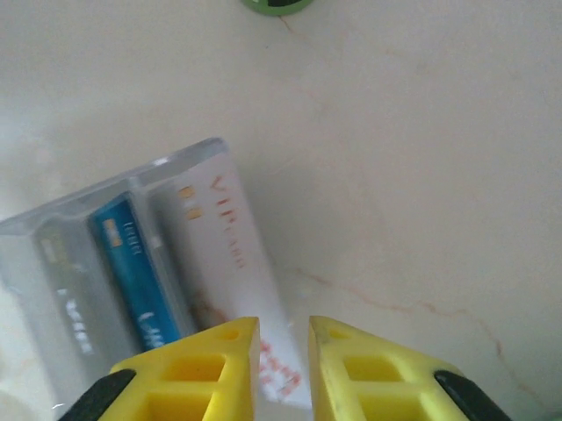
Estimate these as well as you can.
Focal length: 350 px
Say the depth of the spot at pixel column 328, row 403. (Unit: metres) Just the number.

0.06

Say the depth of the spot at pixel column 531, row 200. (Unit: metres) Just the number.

0.17

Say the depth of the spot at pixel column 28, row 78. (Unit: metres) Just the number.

0.17

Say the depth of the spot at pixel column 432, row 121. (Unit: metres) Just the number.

0.17

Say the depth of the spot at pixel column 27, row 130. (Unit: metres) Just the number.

0.17

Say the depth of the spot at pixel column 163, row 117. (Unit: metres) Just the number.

0.17

